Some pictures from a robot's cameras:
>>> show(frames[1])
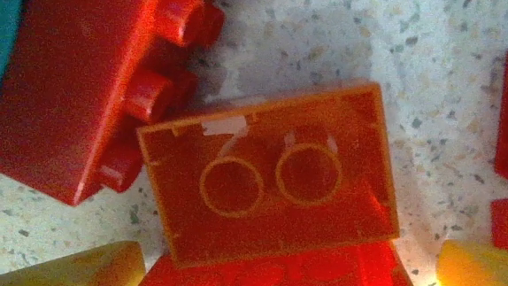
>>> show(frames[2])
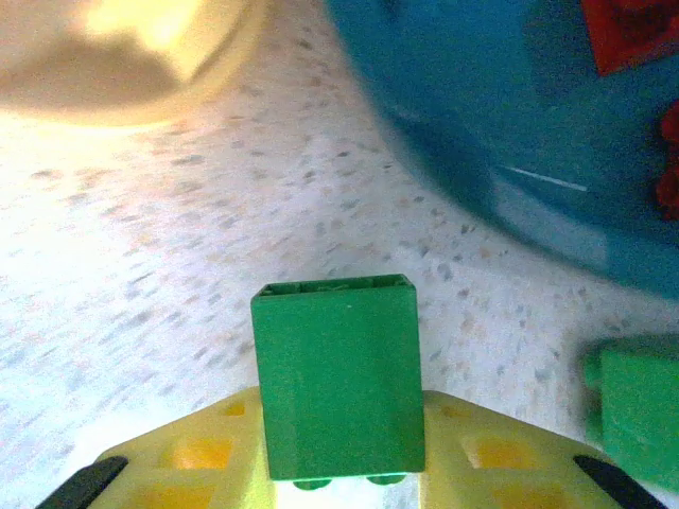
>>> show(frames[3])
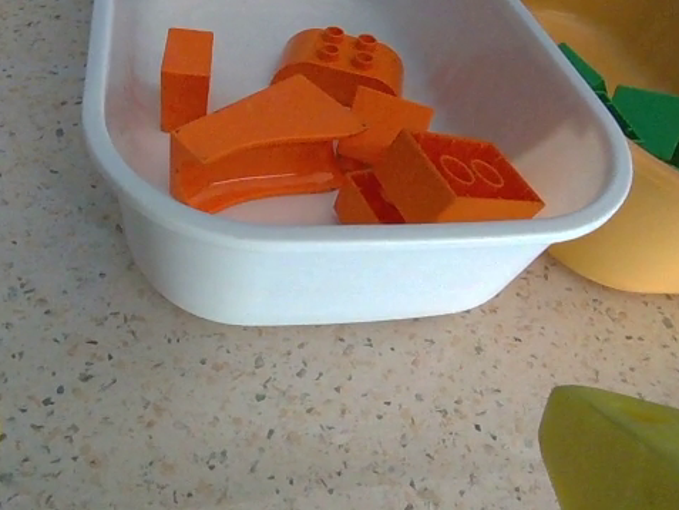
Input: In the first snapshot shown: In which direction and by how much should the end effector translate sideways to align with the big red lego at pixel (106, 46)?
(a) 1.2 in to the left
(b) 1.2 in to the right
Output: (a)
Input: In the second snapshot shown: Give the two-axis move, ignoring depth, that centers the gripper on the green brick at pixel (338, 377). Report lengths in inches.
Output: 0.1 in to the left, 0.6 in up
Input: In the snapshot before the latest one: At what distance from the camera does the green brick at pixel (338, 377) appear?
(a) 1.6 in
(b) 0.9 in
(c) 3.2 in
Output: (c)
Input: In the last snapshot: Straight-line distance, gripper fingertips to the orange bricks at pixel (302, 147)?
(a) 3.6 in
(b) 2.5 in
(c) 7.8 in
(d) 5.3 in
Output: (d)
